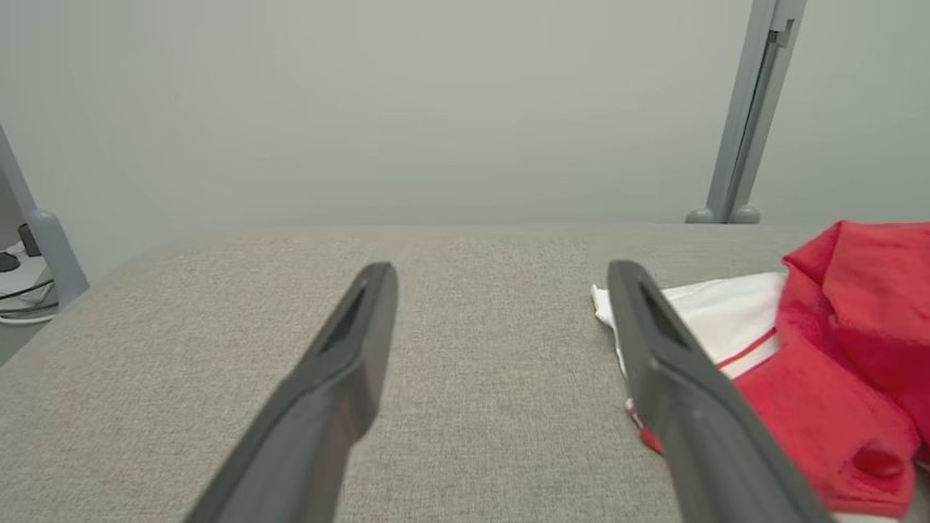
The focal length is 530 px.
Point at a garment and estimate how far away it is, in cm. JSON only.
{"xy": [841, 430], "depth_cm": 21.8}
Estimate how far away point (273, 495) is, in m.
0.062
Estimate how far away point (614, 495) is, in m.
0.239
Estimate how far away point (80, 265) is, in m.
0.787
